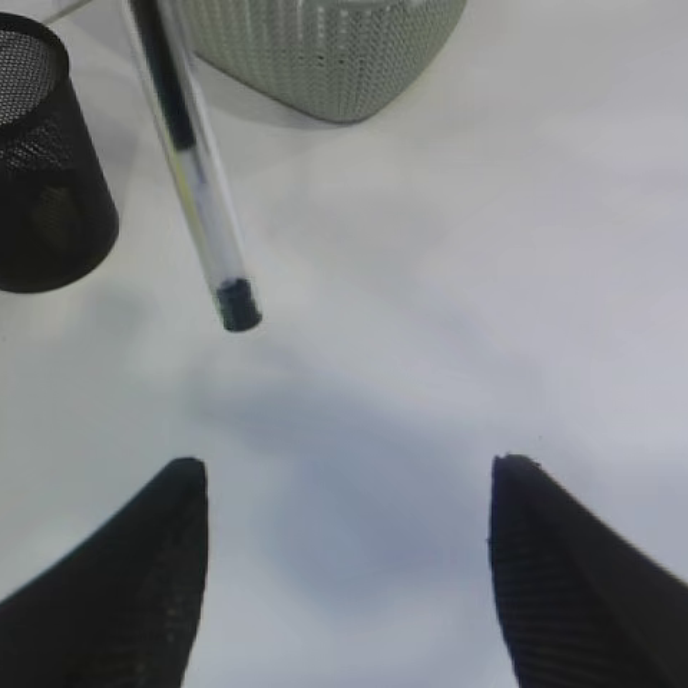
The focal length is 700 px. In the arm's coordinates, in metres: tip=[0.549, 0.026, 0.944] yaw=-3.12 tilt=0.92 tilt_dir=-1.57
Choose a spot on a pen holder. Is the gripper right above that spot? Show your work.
Pen holder: at (16, 192)
Where the gripper would land: (326, 646)
Offset right in the picture ≈ -0.138 m
Offset up in the picture ≈ 0.168 m
Picture right, in the arm's axes = (cos(yaw), sin(yaw)) = (cos(-3.12), sin(-3.12)) = (-1.000, -0.022)
Picture up, in the arm's axes = (-sin(yaw), cos(yaw)) = (0.022, -1.000)
Move = offset right · picture right + offset up · picture up = -0.138 · (-1.000, -0.022) + 0.168 · (0.022, -1.000) = (0.142, -0.165) m
Target = tip + move = (0.549, 0.026) + (0.142, -0.165) = (0.691, -0.139) m
Length of the move = √(0.142² + (-0.165)²) = 0.218 m
Lined up (within 0.02 m)? 0.218 ≥ 0.02, so no
